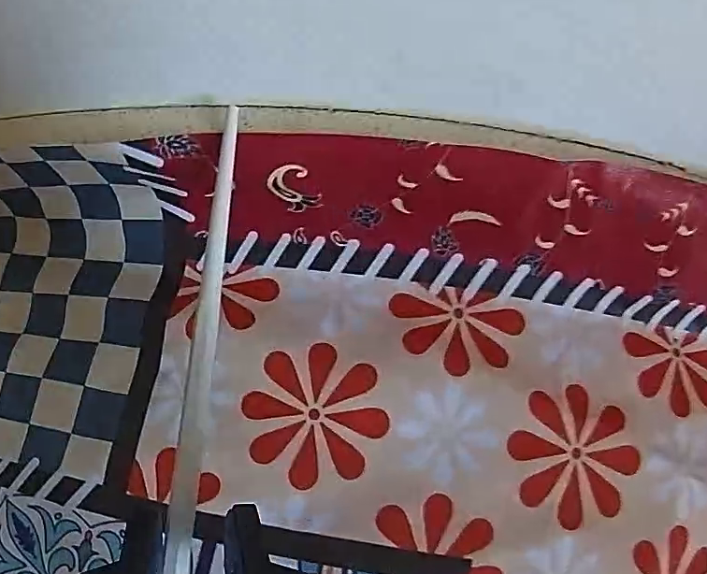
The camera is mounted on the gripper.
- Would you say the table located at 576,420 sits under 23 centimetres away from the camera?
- Yes
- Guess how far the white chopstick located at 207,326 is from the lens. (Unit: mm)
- About 140 millimetres
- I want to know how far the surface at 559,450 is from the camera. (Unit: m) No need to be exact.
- About 0.15 metres
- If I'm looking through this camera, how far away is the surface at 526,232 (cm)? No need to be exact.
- About 15 centimetres
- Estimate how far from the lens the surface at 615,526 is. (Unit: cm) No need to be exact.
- About 14 centimetres
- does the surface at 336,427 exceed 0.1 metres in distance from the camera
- Yes
